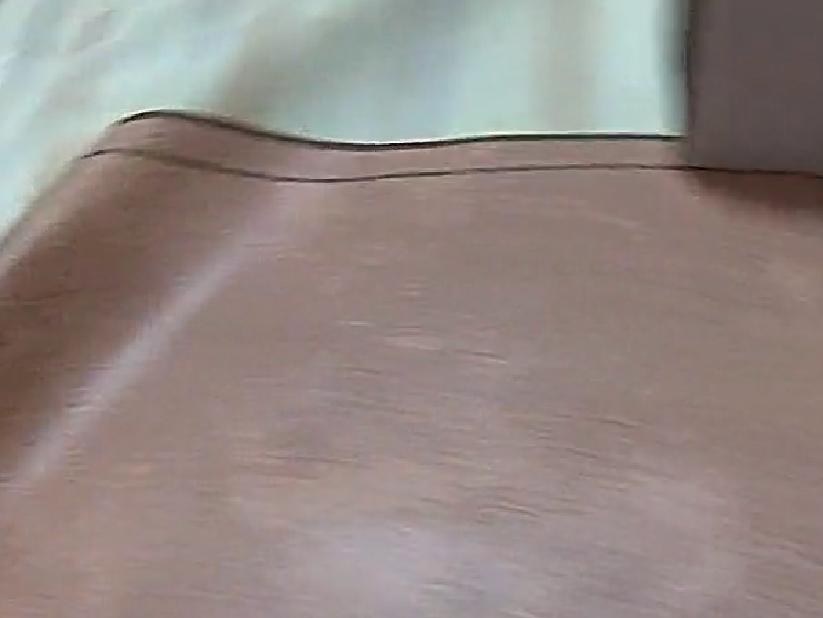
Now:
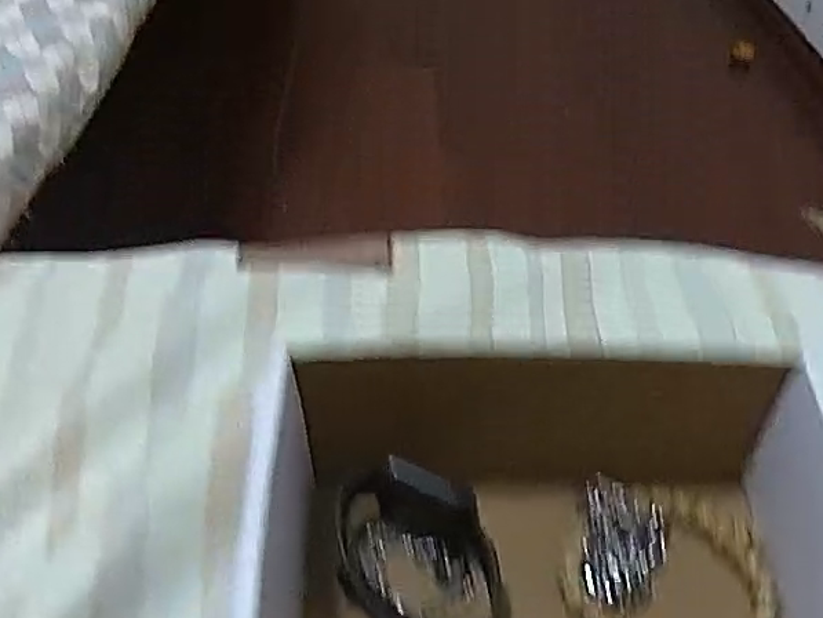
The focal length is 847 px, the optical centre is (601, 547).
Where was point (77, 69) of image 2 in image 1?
out of view
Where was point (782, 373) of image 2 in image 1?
out of view
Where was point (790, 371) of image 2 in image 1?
out of view
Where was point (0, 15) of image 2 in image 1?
out of view
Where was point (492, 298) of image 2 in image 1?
out of view
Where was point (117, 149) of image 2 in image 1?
out of view
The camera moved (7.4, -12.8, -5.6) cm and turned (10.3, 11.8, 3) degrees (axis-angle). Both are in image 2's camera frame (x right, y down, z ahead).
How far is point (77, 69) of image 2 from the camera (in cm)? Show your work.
Same point in image 1: out of view, so can't triangulate
Estimated depth ~ 48.2 cm
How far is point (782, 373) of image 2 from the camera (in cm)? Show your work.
Same point in image 1: out of view, so can't triangulate
Estimated depth ~ 28.6 cm
